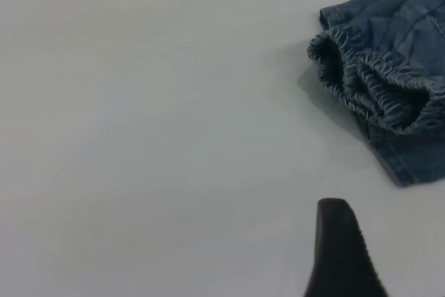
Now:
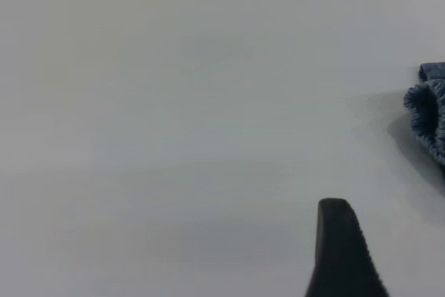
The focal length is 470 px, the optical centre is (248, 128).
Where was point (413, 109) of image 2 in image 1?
[318, 60]
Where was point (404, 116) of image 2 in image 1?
[311, 69]
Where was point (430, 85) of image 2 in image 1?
[330, 34]
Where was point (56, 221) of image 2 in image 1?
out of view
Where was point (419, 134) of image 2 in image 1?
[328, 85]
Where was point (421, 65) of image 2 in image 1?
[320, 11]
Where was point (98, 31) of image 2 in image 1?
out of view
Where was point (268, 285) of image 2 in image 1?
[205, 268]
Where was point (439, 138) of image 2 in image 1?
[346, 85]
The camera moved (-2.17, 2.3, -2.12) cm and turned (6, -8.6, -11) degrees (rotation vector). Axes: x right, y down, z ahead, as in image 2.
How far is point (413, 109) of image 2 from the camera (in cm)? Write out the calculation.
In image 1: (318, 60)
Lens distortion: small
Corrected for the turn = (318, 60) rotated by (-6, 8.6, 11) degrees = (399, 130)
Shift in y = 130 − 109 = 21 px
Pixels from centre = 130 − 128 = 2 px
Depth = (focal length × move down − pixels from centre × move ahead) / shift = (470 × 2.3 − 2 × (-2.12)) / 21 = (1081 − (-4.24)) / 21 = 1085.24 / 21 = 51.7 cm
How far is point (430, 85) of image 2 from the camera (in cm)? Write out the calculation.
In image 1: (330, 34)
Lens distortion: small
Corrected for the turn = (330, 34) rotated by (-6, 8.6, 11) degrees = (416, 106)
Shift in y = 106 − 85 = 21 px
Pixels from centre = 106 − 128 = -22 px
Depth = (focal length × move down − pixels from centre × move ahead) / shift = (470 × 2.3 − (-22) × (-2.12)) / 21 = (1081 − 46.64) / 21 = 1034.36 / 21 = 49.3 cm
